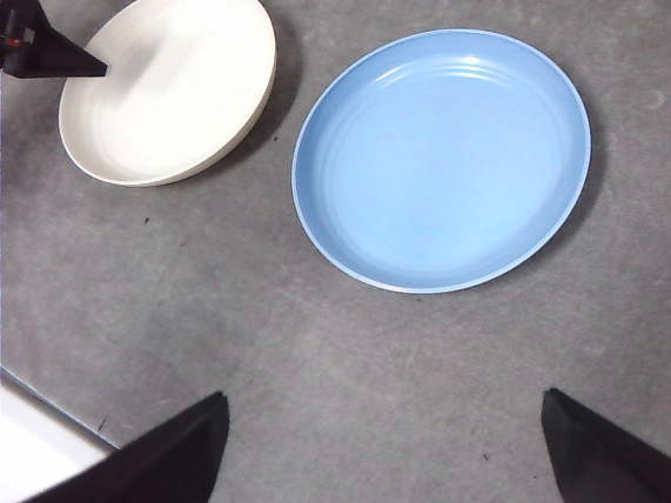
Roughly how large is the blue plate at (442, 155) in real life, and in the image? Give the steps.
Physical size ≈ 19.7 cm
Edge pixels: (294, 161), (588, 161)
Size in pixels = 588 - 294 = 294 px
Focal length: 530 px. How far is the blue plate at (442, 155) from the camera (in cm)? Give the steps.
Depth = focal length × physical size / size in pixels = 530 × 19.7 / 294 = 35.5 cm
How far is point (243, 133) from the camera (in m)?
0.411
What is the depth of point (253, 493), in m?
0.335
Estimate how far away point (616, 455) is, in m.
0.090
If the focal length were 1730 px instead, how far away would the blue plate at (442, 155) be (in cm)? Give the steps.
Depth = focal length × physical size / size in pixels = 1730 × 19.7 / 294 = 115.9 cm
